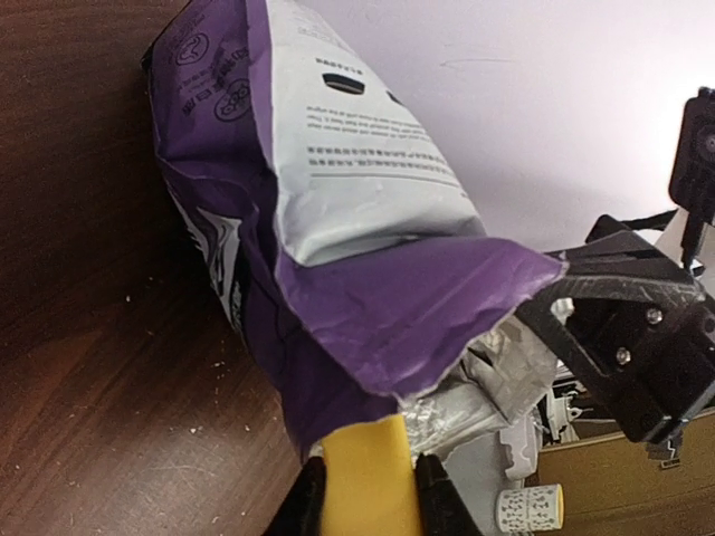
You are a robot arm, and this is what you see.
larger camera distance the point at x=230, y=404 or the point at x=549, y=288: the point at x=230, y=404
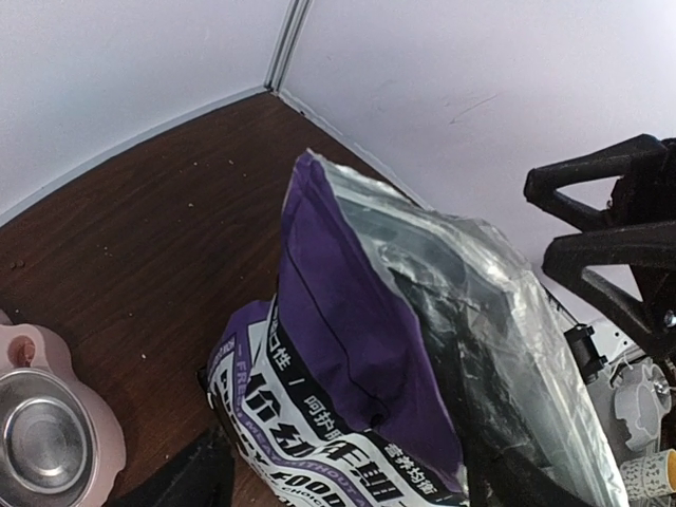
larger camera distance the point at x=644, y=402 or the point at x=310, y=168: the point at x=644, y=402
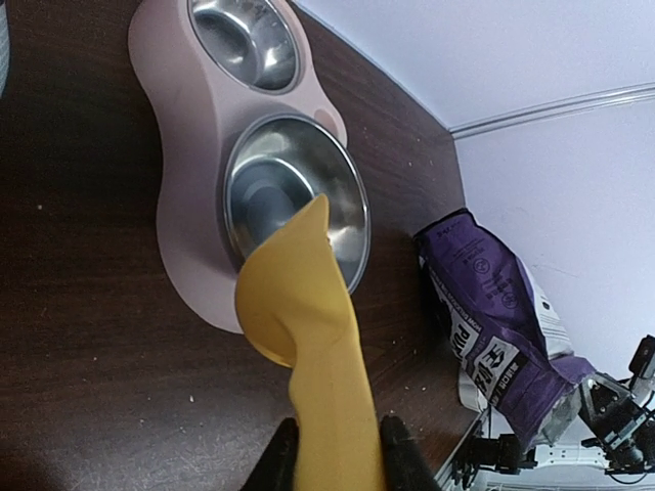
larger camera distance the point at x=195, y=464 or the point at x=312, y=324: the point at x=195, y=464
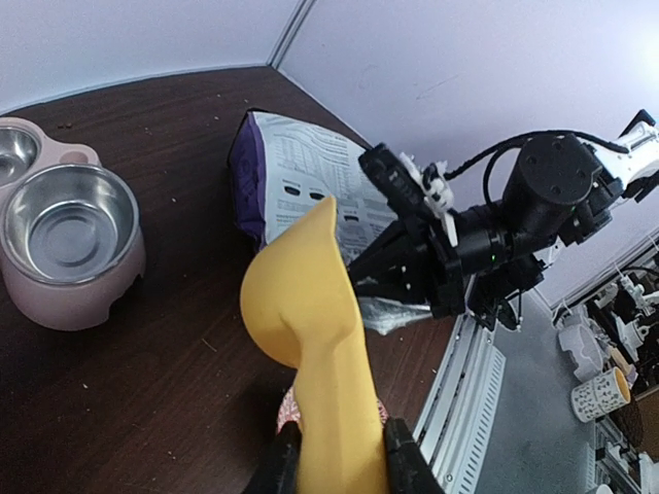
larger camera distance the point at x=351, y=129 or the point at x=343, y=314: the point at x=351, y=129
